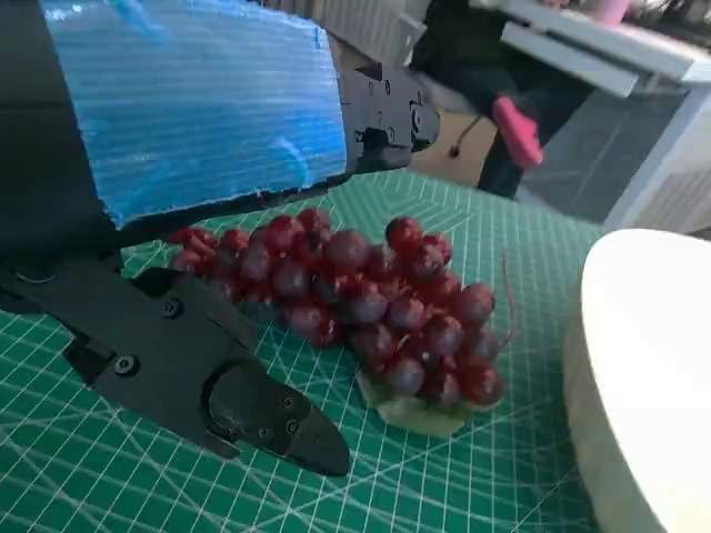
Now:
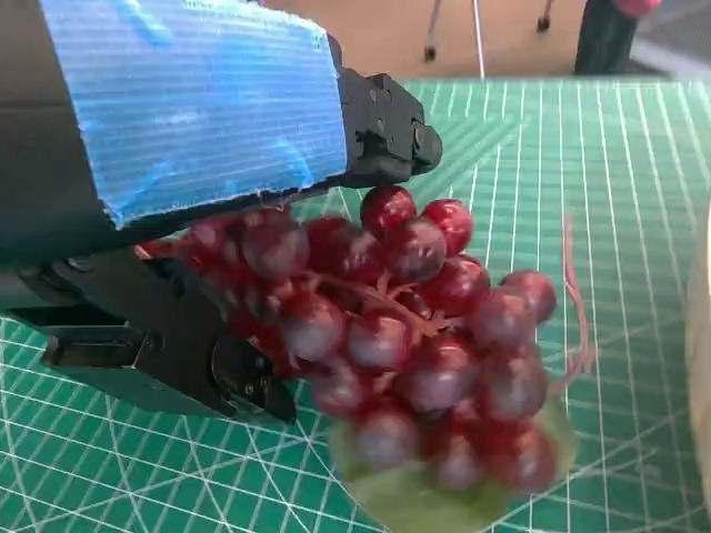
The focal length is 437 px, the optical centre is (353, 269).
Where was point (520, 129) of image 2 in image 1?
[466, 217]
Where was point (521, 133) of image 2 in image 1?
[468, 221]
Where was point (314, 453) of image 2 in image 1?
[328, 391]
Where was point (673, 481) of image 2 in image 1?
[548, 431]
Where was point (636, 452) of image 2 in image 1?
[529, 414]
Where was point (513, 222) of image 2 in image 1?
[461, 275]
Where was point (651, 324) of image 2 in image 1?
[540, 349]
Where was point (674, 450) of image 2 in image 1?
[549, 416]
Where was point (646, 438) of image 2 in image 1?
[535, 408]
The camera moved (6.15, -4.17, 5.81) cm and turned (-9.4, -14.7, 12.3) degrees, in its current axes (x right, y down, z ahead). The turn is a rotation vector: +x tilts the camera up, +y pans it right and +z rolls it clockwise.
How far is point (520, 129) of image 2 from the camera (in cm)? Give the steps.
Same point in image 1: (466, 217)
Lens distortion: small
Corrected for the turn = (466, 217) rotated by (9.4, 14.7, -12.3) degrees = (579, 92)
Shift in x = 579 - 520 = 59 px
Pixels from centre = 579 - 353 = 226 px
Depth = (focal length * move right - pixels from centre * move ahead) / shift = (437 * 6.15 - 226 * 5.81) / 59 = (2687.55 - 1313.06) / 59 = 1374.49 / 59 = 23.3 cm
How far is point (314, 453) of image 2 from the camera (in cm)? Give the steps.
Same point in image 1: (328, 391)
Lens distortion: small
Corrected for the turn = (328, 391) rotated by (9.4, 14.7, -12.3) degrees = (459, 309)
Shift in x = 459 - 314 = 145 px
Pixels from centre = 459 - 353 = 106 px
Depth = (focal length * move right - pixels from centre * move ahead) / shift = (437 * 6.15 - 106 * 5.81) / 145 = (2687.55 - 615.86) / 145 = 2071.69 / 145 = 14.3 cm
